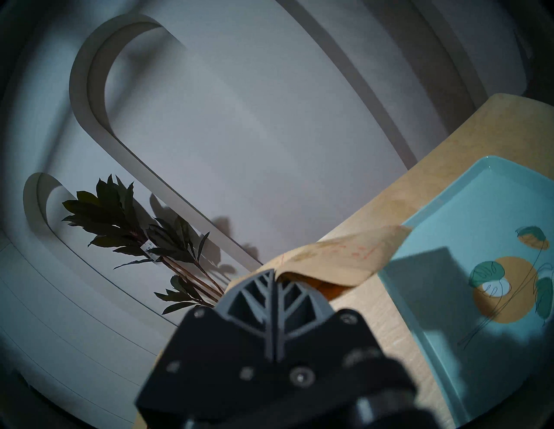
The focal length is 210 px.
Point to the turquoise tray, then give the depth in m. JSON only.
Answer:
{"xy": [449, 239], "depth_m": 0.236}

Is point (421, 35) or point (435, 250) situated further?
point (421, 35)

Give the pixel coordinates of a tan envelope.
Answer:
(339,258)

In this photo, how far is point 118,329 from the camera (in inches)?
76.02

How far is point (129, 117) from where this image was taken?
1.292 meters

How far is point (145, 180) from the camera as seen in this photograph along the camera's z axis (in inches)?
52.49

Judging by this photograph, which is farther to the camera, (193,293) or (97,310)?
(97,310)

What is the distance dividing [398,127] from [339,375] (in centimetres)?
168.2

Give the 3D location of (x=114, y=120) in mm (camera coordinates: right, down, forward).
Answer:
(-1110, -645, 1295)

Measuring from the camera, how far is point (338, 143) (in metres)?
1.222

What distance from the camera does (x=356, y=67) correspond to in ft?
3.951

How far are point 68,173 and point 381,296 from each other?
1910mm

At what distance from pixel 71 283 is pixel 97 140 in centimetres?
149.5

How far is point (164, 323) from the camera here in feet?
6.855

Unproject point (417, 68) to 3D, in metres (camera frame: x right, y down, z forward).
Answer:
(0.961, -0.971, 1.183)

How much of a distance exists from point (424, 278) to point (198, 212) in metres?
1.543

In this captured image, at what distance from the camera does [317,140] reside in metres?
1.219

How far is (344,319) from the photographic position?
0.071m
